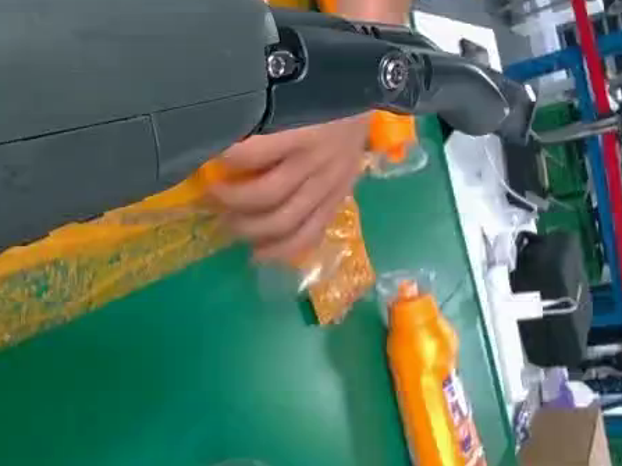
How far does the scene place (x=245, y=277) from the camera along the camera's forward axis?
0.479 m

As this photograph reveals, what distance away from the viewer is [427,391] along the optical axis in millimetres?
593

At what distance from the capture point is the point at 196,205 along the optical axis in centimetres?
44.4

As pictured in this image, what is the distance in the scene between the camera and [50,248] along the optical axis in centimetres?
33.8
